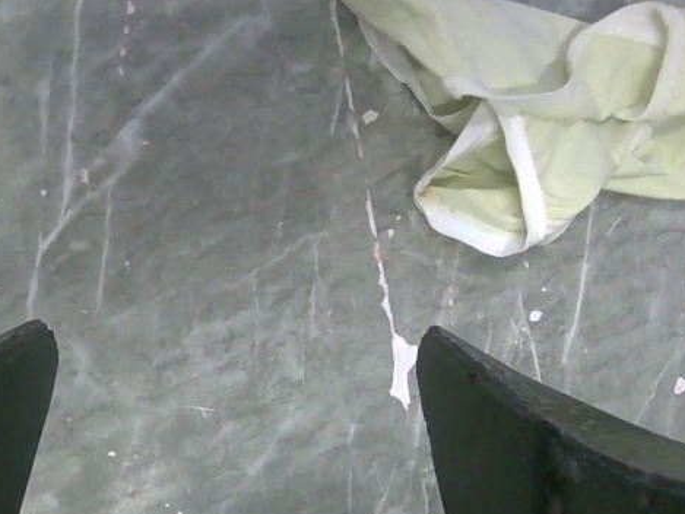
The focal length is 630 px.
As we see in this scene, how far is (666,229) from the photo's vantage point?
0.392 meters

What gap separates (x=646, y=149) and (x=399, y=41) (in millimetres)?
164

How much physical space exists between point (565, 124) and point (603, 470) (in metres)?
0.272

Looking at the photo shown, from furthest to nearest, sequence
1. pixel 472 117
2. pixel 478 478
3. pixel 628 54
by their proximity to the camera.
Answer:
pixel 628 54 > pixel 472 117 > pixel 478 478

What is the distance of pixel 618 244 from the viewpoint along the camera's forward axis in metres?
0.381

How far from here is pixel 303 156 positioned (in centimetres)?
31.6

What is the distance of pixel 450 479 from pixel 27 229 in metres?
0.226

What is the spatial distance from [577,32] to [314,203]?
0.561 feet

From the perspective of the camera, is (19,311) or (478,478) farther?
(19,311)

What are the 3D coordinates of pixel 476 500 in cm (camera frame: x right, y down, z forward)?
(2.2, 4.2, 11.1)

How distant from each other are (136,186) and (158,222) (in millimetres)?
20

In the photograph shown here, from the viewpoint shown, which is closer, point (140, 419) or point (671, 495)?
point (671, 495)

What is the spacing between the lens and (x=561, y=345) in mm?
368

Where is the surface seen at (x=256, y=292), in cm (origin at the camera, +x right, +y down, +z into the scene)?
(-4.3, 1.8, 30.8)

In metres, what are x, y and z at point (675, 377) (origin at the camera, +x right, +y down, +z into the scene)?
(0.192, 0.070, 0.395)

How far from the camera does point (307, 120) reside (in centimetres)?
31.7

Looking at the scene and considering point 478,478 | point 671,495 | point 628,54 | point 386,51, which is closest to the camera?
point 671,495

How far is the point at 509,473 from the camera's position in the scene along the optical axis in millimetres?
98

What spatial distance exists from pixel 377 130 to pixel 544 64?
90 mm

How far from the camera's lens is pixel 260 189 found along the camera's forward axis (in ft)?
1.013

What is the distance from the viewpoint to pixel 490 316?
1.156ft

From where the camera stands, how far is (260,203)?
309 mm

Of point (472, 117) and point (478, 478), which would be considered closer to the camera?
point (478, 478)
